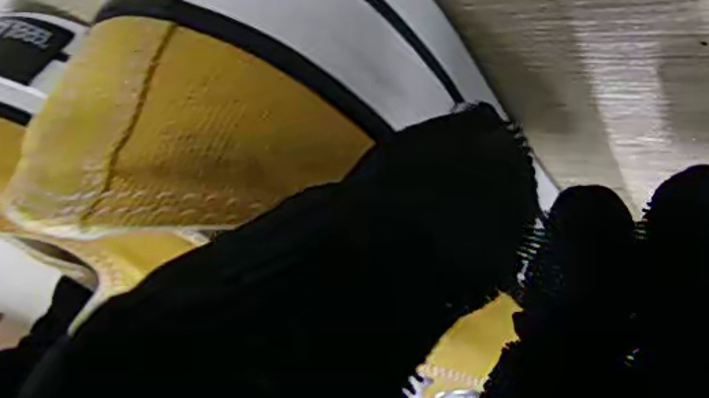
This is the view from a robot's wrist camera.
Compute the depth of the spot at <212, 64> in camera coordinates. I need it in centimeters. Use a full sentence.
The distance between the camera and the spot at <212, 64> comes out to 12.1cm.
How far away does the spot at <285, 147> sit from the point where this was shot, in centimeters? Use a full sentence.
Seen from the camera, the spot at <285, 147> lies at a depth of 12.2cm.
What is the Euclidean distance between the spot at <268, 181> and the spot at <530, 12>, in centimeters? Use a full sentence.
From the spot at <268, 181> to the spot at <530, 12> it is 5.6cm.
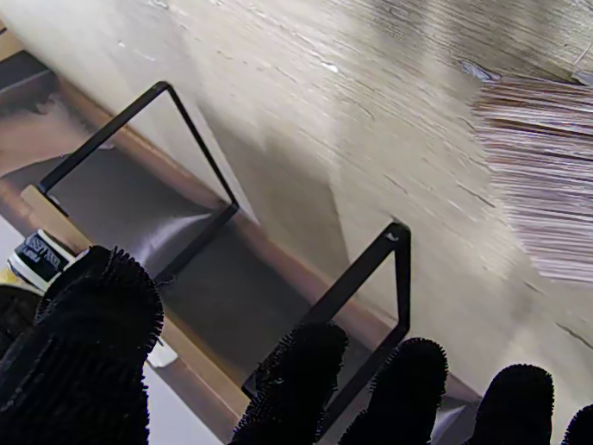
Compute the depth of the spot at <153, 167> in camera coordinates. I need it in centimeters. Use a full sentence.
The distance between the camera and the spot at <153, 167> comes out to 67.5cm.
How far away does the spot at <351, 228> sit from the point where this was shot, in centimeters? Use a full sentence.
Seen from the camera, the spot at <351, 228> lies at a depth of 39.1cm.
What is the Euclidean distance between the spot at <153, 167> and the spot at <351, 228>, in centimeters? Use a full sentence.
From the spot at <153, 167> to the spot at <351, 228> it is 38.2cm.
